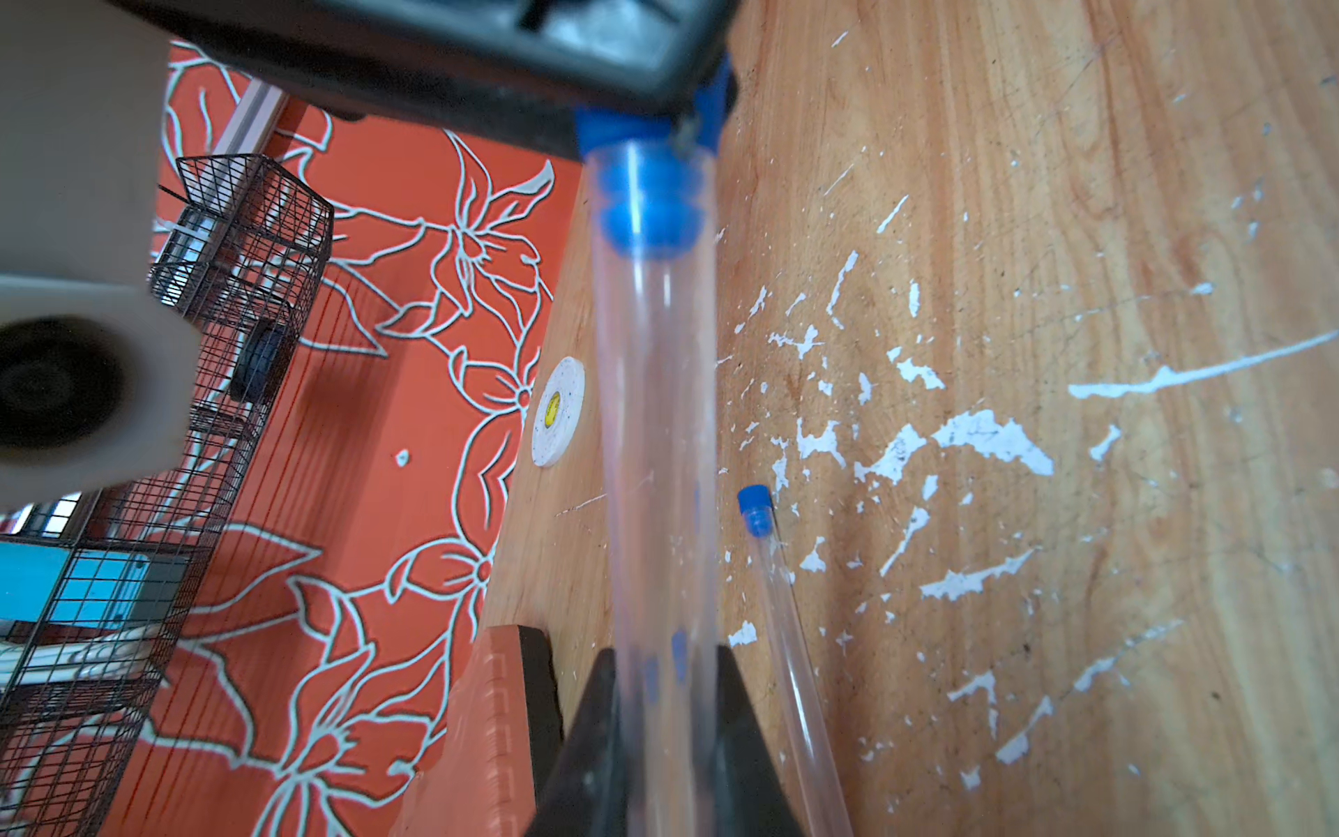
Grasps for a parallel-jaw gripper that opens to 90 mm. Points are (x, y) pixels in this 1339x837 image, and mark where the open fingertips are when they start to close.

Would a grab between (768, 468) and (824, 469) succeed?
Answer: No

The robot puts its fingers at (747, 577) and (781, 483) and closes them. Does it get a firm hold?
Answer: No

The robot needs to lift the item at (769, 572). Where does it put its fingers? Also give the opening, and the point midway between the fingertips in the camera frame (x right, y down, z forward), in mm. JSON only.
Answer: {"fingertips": [[739, 543], [792, 534]], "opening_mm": 35, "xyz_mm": [42, 60, 227]}

